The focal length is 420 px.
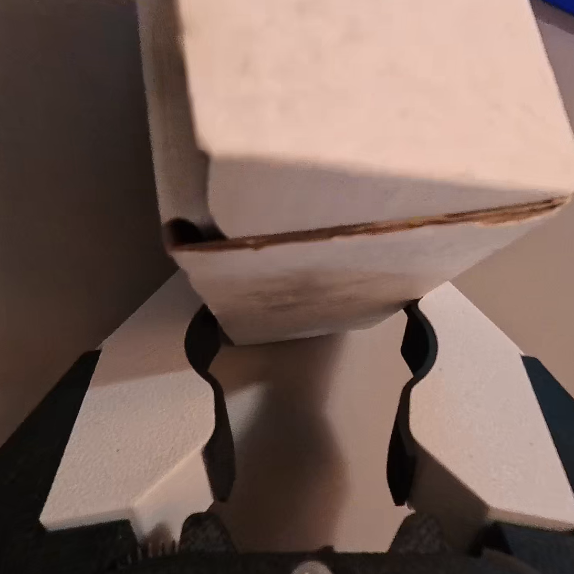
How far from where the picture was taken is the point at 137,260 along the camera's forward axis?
147 millimetres

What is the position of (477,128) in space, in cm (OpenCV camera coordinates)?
(2.3, -1.9, 5.0)

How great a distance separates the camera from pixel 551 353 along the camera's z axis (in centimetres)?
20.9

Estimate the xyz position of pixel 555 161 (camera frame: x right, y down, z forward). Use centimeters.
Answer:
(3.5, -1.6, 5.3)

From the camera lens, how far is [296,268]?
66 mm

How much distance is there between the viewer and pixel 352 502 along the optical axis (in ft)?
0.487

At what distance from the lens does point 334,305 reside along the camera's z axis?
3.83 inches

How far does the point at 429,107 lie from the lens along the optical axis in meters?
0.050

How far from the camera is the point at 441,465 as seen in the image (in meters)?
0.065

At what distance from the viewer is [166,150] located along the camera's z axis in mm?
53

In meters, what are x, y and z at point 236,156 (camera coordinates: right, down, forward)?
(-0.005, -0.013, 0.044)

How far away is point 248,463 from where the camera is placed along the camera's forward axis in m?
0.140
